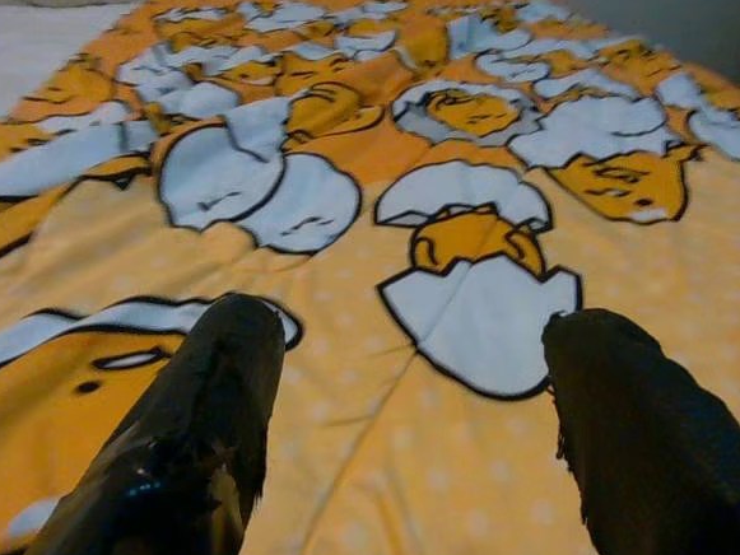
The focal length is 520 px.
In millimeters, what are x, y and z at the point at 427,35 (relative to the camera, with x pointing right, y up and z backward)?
(85, 359, -764)

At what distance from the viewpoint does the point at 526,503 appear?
0.748 ft

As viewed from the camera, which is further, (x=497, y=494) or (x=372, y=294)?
(x=372, y=294)

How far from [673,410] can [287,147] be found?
47.5cm

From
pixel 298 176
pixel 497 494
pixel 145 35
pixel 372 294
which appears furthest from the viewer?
pixel 145 35

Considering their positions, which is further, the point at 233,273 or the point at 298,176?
the point at 298,176

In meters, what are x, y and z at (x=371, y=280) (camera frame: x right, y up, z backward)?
(0.001, -0.002, -0.340)

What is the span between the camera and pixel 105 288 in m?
0.306

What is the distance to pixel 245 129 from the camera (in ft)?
1.633

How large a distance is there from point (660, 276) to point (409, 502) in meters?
0.235

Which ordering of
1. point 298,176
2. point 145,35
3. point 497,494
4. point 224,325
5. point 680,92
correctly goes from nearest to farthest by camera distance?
point 224,325 < point 497,494 < point 298,176 < point 680,92 < point 145,35

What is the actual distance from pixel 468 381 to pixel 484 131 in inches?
13.52

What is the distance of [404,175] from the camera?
45.8 cm

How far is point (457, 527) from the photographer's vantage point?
22.0cm

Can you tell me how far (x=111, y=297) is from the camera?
0.303 metres

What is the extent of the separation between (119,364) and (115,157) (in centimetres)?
23.5

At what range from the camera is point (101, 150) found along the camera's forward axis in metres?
0.436

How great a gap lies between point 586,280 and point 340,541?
8.98 inches

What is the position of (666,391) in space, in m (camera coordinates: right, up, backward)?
(0.040, -0.015, -0.069)

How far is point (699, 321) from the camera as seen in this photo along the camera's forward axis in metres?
0.311

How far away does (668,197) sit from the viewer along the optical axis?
0.429 meters

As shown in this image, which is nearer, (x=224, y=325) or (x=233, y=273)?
(x=224, y=325)

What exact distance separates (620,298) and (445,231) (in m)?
0.128
